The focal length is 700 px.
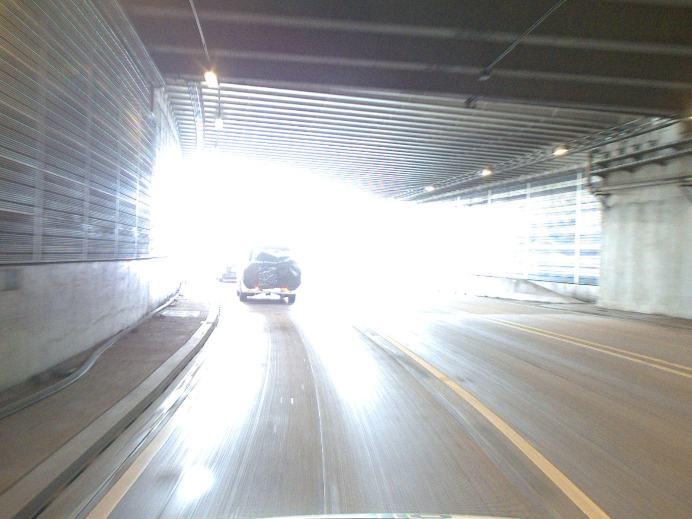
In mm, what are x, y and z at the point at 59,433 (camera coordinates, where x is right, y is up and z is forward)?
(-2320, -1346, 5719)

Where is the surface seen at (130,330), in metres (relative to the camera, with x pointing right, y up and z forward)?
(-3.80, -1.19, 12.40)

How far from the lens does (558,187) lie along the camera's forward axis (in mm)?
27493

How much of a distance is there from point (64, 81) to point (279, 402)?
4693 millimetres

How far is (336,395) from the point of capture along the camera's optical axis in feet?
25.4

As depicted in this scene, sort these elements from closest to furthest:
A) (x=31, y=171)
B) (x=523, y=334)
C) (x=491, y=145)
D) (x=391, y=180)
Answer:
1. (x=31, y=171)
2. (x=523, y=334)
3. (x=491, y=145)
4. (x=391, y=180)

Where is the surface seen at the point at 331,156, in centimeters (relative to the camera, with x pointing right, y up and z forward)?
(-54, 384, 2734)

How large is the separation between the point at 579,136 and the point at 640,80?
24.4 ft

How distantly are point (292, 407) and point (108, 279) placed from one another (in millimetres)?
5418

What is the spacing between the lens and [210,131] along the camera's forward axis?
23.4 m

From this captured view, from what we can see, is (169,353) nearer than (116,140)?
Yes

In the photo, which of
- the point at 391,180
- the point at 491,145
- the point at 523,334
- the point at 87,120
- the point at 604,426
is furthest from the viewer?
the point at 391,180

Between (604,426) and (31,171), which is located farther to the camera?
(31,171)

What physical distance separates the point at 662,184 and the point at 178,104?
1327 centimetres

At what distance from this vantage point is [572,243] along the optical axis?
26.2 metres

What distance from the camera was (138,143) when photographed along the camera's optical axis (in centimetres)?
1372

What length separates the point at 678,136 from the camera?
18111 millimetres

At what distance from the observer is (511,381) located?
336 inches

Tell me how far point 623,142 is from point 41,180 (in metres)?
17.3

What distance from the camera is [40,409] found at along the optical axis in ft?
21.4

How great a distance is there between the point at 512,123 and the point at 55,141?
46.4 ft

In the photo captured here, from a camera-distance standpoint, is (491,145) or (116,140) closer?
(116,140)

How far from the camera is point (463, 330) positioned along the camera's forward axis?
48.1 feet
